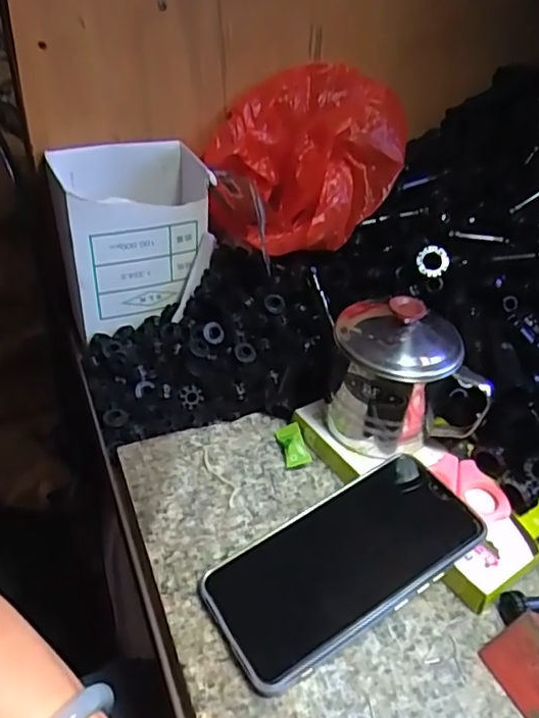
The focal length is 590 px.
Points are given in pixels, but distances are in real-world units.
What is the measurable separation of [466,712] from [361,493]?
0.12 m

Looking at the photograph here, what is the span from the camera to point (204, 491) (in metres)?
0.40

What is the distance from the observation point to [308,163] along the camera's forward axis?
1.740 feet

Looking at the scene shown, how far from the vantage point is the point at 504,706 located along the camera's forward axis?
0.30 meters

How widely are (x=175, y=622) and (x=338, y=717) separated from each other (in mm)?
97

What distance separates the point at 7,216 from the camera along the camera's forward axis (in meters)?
0.85

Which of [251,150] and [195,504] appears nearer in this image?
[195,504]

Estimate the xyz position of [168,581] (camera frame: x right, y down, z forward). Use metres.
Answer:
(-0.058, 0.129, 0.342)

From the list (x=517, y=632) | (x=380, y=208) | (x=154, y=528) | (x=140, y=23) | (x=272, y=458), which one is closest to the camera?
(x=517, y=632)

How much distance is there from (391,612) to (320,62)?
46.8cm

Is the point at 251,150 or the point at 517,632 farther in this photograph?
the point at 251,150

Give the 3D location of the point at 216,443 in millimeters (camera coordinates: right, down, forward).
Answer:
(-39, 62, 435)

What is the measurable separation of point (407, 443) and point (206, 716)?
21.2 centimetres

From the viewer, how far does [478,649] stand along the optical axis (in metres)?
0.32

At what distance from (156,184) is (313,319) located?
20.7 cm

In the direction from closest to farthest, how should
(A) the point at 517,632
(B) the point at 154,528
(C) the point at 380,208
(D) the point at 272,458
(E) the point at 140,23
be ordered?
(A) the point at 517,632 → (B) the point at 154,528 → (D) the point at 272,458 → (E) the point at 140,23 → (C) the point at 380,208

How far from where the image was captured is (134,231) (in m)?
0.48

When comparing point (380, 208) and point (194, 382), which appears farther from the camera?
point (380, 208)

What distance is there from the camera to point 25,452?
4.042 feet

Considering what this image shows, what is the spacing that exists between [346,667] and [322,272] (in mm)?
296

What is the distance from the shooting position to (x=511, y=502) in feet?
1.22

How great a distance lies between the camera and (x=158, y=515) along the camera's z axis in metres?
0.38

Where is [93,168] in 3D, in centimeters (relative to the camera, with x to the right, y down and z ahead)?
(-15.3, -16.6, 51.4)
